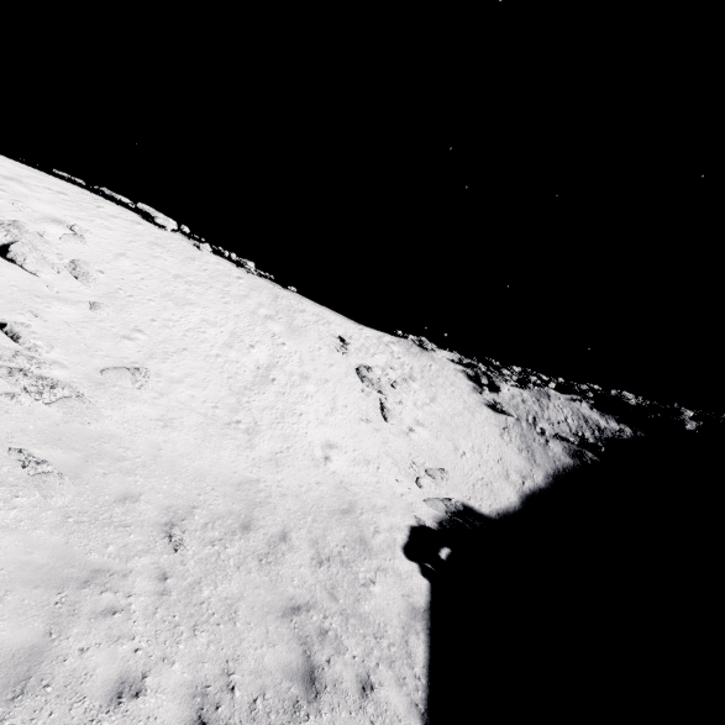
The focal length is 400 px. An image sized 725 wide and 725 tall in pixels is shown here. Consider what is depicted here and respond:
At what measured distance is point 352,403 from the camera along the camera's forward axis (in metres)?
24.0

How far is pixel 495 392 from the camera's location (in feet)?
119

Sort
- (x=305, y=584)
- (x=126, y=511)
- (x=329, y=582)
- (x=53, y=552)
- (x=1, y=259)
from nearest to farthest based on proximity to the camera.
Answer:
(x=53, y=552) < (x=126, y=511) < (x=305, y=584) < (x=329, y=582) < (x=1, y=259)

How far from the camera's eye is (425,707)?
7.23m

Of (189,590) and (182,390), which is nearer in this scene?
(189,590)

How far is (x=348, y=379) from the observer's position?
2631cm

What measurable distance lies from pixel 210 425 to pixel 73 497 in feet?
21.3

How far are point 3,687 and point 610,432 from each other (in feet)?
125

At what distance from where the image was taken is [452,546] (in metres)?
15.3

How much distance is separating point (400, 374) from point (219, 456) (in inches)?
806

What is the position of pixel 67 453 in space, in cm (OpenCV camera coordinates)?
(-648, 202, 845)

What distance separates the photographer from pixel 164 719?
15.6 ft

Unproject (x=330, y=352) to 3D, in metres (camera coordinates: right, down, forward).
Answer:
(-2.32, -0.66, 28.18)

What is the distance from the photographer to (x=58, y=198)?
20678 millimetres

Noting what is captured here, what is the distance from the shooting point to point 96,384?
1168cm

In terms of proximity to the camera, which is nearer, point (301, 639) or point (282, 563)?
point (301, 639)

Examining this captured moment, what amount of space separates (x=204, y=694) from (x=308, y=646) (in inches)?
94.3

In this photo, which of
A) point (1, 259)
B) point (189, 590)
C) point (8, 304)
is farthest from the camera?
point (1, 259)

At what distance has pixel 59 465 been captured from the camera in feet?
26.4

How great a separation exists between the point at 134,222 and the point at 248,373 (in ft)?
44.3

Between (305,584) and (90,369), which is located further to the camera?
(90,369)

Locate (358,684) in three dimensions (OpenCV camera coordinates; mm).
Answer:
(-73, 5825, 6985)

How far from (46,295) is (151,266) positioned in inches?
317
